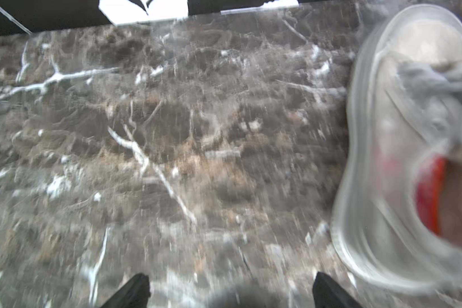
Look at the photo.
gap between jaw tips and the sneaker at pixel x=405, y=241, in cm? No need to be exact. 11 cm.
